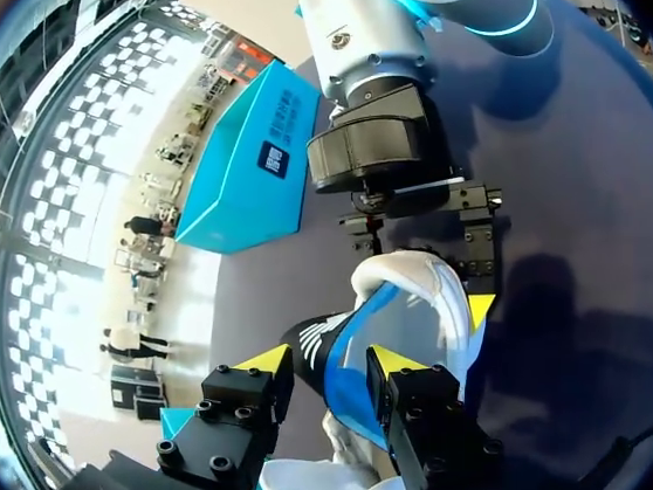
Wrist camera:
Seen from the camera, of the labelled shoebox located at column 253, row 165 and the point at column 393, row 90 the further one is the labelled shoebox located at column 253, row 165.
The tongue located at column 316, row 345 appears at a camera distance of 11.6 cm.
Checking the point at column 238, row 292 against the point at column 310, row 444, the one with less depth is the point at column 310, row 444.
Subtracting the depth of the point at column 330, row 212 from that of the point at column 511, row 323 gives -20.0 cm.
